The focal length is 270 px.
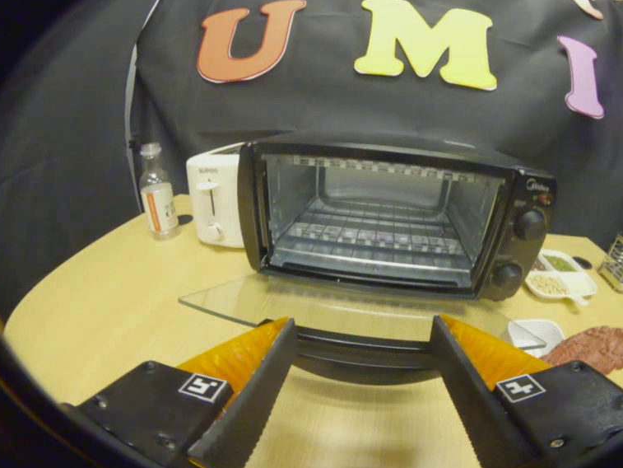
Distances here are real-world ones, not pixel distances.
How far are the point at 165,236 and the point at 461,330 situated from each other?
50.4 centimetres

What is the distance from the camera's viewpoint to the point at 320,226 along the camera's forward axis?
40.4 cm

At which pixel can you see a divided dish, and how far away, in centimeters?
[562, 275], 27.9 centimeters

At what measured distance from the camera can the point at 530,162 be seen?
0.47 meters

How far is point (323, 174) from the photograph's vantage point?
0.49 meters

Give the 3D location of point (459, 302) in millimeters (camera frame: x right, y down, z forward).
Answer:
(184, 106, 291)

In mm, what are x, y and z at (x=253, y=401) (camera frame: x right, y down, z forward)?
(-26, 71, 78)

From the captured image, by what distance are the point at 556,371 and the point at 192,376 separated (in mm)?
132

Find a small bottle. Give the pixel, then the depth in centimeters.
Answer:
[158, 193], 41.5 centimeters

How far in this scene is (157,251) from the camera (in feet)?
1.41

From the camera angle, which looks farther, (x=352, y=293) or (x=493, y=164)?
(x=352, y=293)

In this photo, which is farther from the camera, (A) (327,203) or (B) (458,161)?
(A) (327,203)

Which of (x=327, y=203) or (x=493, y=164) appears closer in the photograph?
(x=493, y=164)

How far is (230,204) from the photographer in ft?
1.26

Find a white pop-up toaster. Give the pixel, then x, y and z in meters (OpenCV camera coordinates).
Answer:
[213,199], at (-0.152, -0.057, 0.384)

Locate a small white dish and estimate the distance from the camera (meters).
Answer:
(536, 332), 0.185 meters

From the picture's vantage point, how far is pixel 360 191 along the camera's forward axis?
0.48 meters

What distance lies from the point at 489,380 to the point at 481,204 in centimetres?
25.9

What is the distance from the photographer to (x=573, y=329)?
191 millimetres

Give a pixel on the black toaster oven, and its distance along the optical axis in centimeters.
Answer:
(401, 217), 43.8 centimeters

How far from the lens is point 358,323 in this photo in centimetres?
27.9

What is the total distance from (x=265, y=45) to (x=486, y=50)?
0.56 metres
